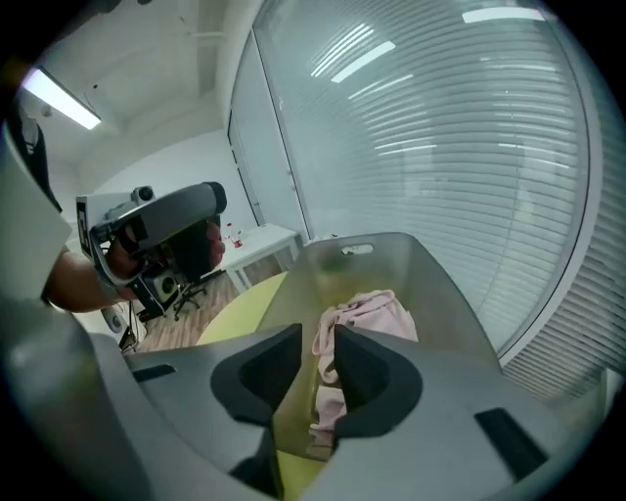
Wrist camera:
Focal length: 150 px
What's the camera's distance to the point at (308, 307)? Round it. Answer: roughly 0.34 m
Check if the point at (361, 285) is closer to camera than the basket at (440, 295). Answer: no
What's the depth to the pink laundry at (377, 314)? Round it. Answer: roughly 0.28 m
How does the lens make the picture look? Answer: Wide and curved, with dark corners like a fisheye
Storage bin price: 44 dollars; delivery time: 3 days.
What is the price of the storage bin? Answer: 44 dollars
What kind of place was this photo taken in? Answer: An indoor room like an office or lab
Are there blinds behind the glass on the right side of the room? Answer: Yes, there are blinds behind the glass.
